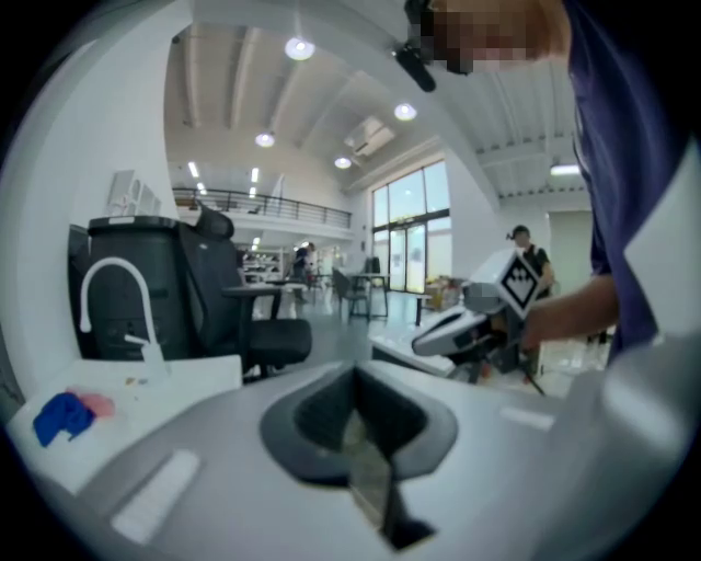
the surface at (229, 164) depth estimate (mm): 3901
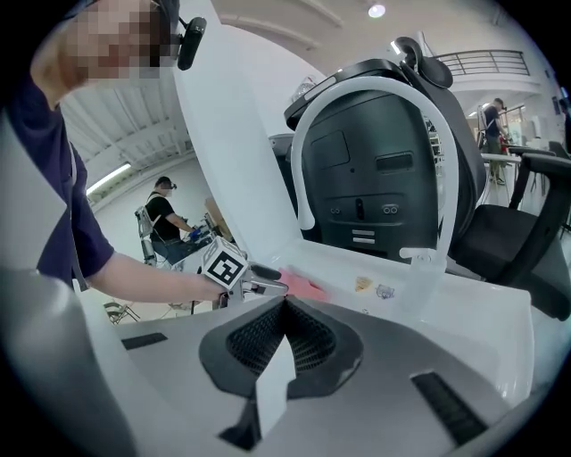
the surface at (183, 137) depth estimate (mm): 1913
